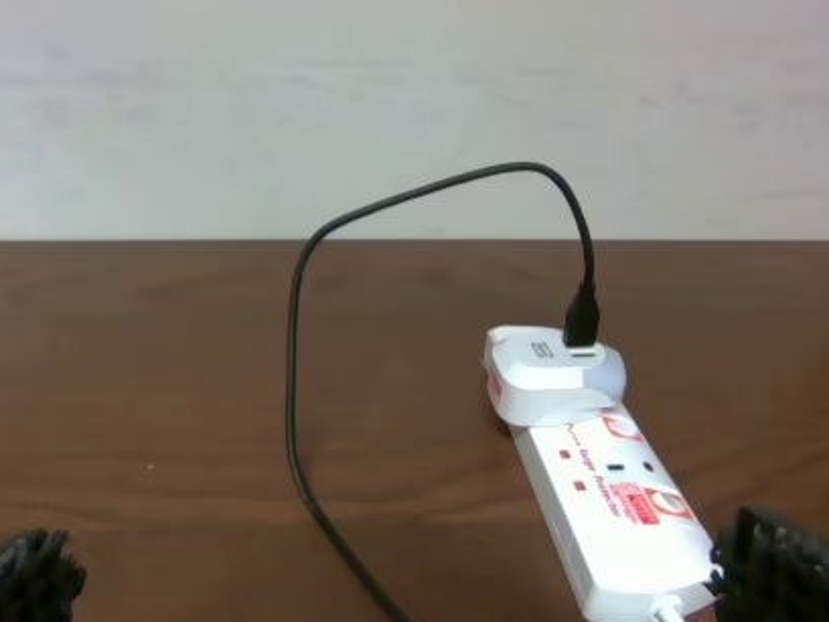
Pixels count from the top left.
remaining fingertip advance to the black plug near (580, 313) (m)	0.248
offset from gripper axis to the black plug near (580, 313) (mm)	106 to the right, 58 down
